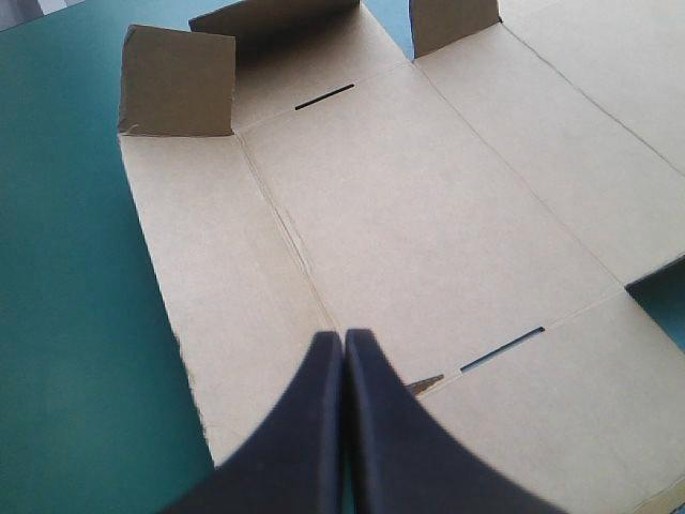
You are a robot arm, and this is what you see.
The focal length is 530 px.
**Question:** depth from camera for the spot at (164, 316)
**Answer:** About 37.7 cm

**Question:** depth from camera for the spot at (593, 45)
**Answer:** About 47.8 cm

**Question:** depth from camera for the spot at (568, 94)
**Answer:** About 44.7 cm

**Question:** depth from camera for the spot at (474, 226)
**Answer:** About 38.5 cm

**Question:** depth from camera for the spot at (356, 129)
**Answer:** About 45.6 cm

